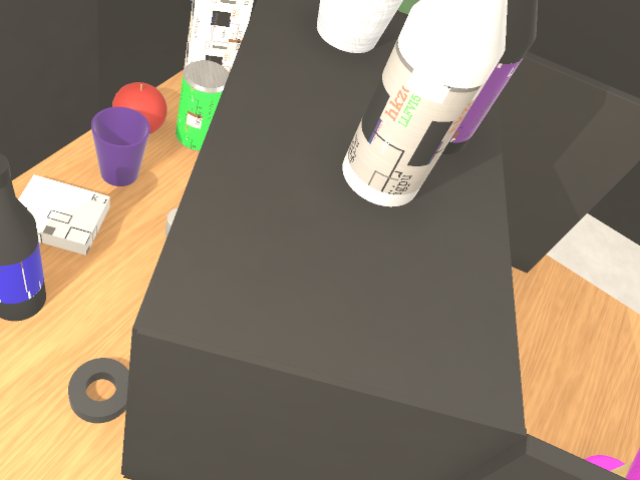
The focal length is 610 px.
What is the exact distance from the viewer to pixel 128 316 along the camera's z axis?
0.72 m

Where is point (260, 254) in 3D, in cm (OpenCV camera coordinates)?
(-4.2, 1.0, 43.0)

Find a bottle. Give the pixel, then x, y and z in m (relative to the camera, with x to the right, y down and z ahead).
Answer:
(5, 242), at (-0.298, 0.002, 0.566)

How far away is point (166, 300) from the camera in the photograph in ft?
1.27

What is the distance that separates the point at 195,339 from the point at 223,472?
231 mm

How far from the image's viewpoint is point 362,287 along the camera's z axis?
43.8 cm

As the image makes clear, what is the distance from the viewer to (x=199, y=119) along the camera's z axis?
0.85m

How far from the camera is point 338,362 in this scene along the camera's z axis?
15.65 inches

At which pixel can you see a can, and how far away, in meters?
(199, 101), 0.821 meters

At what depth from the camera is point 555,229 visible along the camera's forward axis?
33.71 inches

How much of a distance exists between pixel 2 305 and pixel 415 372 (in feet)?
1.55

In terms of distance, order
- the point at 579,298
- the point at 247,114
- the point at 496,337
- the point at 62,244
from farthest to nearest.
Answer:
the point at 579,298, the point at 62,244, the point at 247,114, the point at 496,337

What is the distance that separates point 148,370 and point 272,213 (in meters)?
0.14

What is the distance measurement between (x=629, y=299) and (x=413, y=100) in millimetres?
1591

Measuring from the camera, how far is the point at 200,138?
34.49 inches

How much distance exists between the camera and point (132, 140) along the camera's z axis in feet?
2.70

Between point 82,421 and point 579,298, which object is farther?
point 579,298

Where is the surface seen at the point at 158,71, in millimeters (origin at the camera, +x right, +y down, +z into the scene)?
(-615, -643, 2289)

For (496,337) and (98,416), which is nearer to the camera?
(496,337)
